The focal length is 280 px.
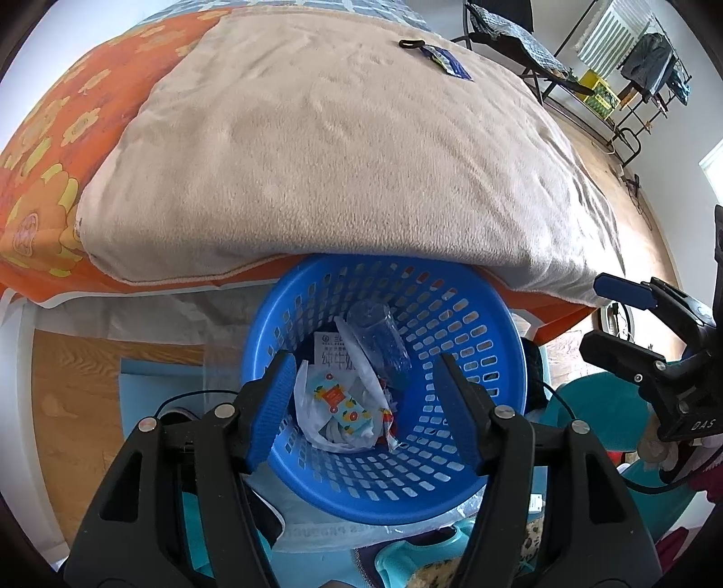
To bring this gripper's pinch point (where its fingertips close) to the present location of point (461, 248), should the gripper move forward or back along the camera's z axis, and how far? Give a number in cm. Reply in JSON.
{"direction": "forward", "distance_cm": 6.7}

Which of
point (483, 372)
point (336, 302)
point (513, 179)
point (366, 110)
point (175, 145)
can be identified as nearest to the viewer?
point (175, 145)

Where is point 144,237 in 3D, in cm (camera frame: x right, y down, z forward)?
(-14.4, -3.3, 14.1)

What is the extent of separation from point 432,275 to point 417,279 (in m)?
0.020

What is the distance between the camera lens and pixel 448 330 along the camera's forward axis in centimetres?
33.0

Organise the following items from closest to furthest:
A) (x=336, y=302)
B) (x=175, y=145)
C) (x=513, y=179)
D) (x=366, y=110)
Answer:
1. (x=175, y=145)
2. (x=366, y=110)
3. (x=513, y=179)
4. (x=336, y=302)

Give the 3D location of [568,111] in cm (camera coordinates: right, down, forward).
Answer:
(180.2, -153.5, 156.1)

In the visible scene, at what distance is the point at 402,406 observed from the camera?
0.404 m

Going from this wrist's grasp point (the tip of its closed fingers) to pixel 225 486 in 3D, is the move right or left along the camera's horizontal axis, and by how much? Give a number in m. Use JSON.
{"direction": "left", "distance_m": 0.031}

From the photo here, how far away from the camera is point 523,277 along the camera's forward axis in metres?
0.238

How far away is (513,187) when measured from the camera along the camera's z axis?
0.235 meters

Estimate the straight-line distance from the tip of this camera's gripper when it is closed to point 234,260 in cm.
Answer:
11.5

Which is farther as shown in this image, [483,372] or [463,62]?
[463,62]

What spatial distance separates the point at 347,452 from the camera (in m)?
0.330

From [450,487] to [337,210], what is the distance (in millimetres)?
243

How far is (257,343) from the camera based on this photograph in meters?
0.190

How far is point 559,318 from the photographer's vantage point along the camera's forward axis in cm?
41.6

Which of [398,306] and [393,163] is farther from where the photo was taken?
[398,306]

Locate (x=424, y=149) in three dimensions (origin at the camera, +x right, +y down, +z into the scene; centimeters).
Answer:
(5.4, -11.9, 21.7)

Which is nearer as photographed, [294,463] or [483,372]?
[294,463]

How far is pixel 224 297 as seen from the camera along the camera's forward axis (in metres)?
0.433

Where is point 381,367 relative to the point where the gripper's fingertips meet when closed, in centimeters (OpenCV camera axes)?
(2.7, 8.0, 25.4)

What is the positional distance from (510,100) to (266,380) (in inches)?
20.28

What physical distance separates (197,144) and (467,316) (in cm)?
30.6

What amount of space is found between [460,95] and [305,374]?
421mm

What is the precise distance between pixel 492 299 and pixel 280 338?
210 millimetres

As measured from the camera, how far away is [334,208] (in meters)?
0.175
